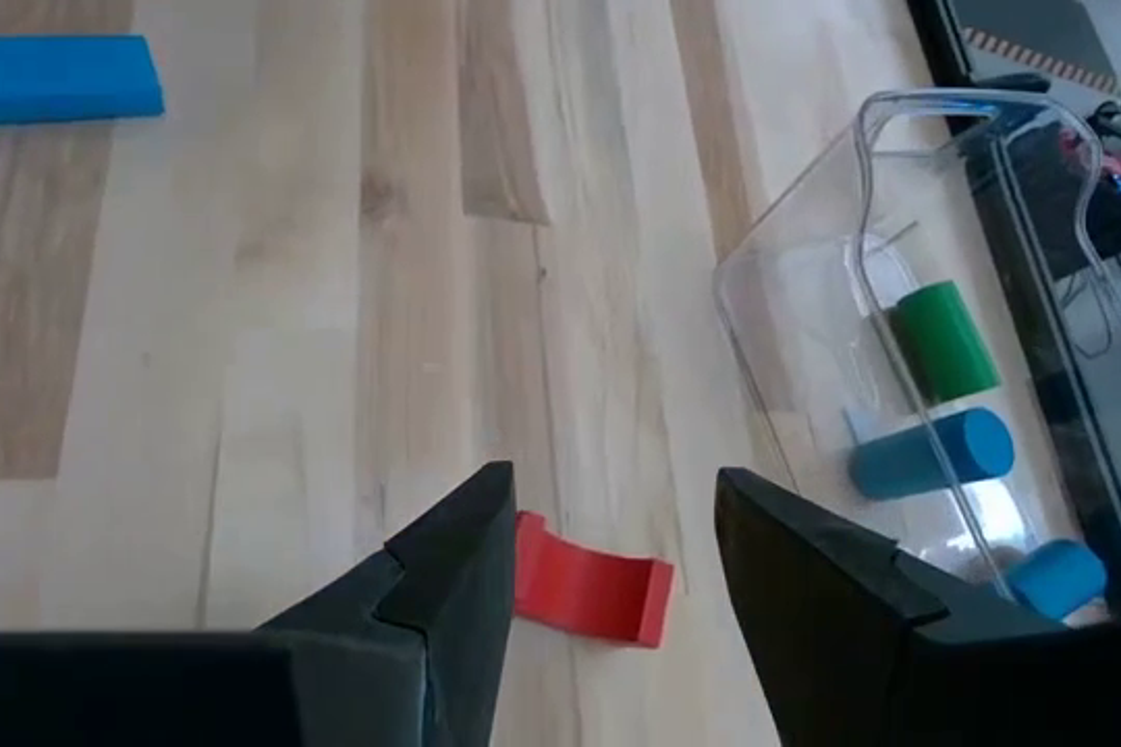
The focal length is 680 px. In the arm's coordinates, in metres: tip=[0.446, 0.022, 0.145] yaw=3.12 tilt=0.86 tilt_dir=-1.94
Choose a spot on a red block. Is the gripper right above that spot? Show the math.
Red block: pixel (592, 592)
Where the gripper would land: (435, 593)
Error right in the image ≈ 0.055 m
Error up in the image ≈ 0.002 m
Image right, in the arm's axes = (cos(yaw), sin(yaw)) = (cos(3.12), sin(3.12)) = (-1.000, 0.022)
Image up, in the arm's axes = (-sin(yaw), cos(yaw)) = (-0.022, -1.000)
Move = error right * image right + error up * image up = 0.055 * (-1.000, 0.022) + 0.002 * (-0.022, -1.000) = (-0.055, -0.001) m
Goal = tip + move = (0.446, 0.022) + (-0.055, -0.001) = (0.391, 0.021) m
Length of the move = sqrt((-0.055)^2 + (-0.001)^2) = 0.055 m
Lined up (within 0.02 m)? 0.055 >= 0.02, so no
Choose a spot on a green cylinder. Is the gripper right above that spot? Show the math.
Green cylinder: pixel (951, 364)
Where the gripper would land: (435, 593)
Error right in the image ≈ 0.256 m
Error up in the image ≈ 0.125 m
Image right, in the arm's axes = (cos(yaw), sin(yaw)) = (cos(3.12), sin(3.12)) = (-1.000, 0.022)
Image up, in the arm's axes = (-sin(yaw), cos(yaw)) = (-0.022, -1.000)
Move = error right * image right + error up * image up = 0.256 * (-1.000, 0.022) + 0.125 * (-0.022, -1.000) = (-0.259, -0.119) m
Goal = tip + move = (0.446, 0.022) + (-0.259, -0.119) = (0.187, -0.097) m
Length of the move = sqrt((-0.259)^2 + (-0.119)^2) = 0.285 m
Lined up (within 0.02 m)? 0.285 >= 0.02, so no
